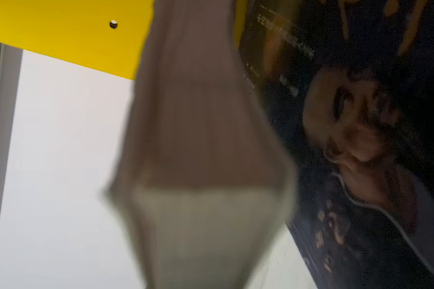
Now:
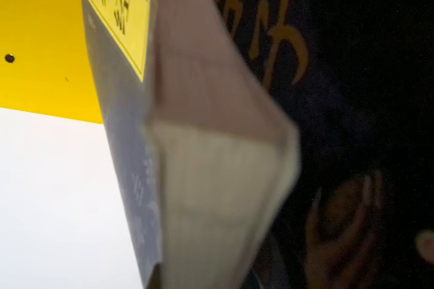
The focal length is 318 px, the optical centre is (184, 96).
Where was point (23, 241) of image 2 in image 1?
[89, 205]
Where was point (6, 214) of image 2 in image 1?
[77, 177]
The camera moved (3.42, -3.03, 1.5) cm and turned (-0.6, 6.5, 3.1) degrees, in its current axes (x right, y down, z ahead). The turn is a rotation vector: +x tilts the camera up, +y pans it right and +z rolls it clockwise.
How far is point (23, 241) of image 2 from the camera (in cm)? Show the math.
Match in image 1: (89, 205)
Lens distortion: small, but non-square pixels can throw off triangulation
Depth by eye ≈ 40.8 cm
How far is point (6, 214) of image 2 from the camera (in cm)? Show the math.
Match in image 1: (77, 177)
Lens distortion: small, but non-square pixels can throw off triangulation
Depth by eye ≈ 38.3 cm
